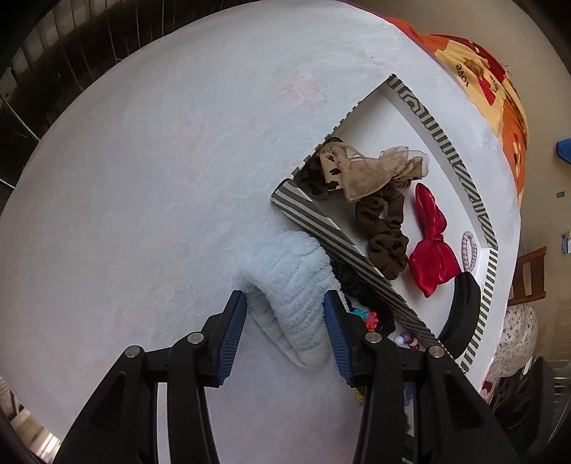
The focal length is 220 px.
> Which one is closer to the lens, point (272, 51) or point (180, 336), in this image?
The nearer one is point (180, 336).
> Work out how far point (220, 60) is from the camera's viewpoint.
Somewhere near 5.6 inches.
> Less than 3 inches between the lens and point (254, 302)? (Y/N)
N.
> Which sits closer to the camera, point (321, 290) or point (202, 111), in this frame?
It looks like point (321, 290) is nearer.
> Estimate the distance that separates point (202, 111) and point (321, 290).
Approximately 5.8 inches.
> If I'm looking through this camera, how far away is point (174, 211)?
Somewhere near 4.8 inches.
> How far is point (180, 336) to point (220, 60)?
approx 8.8 inches
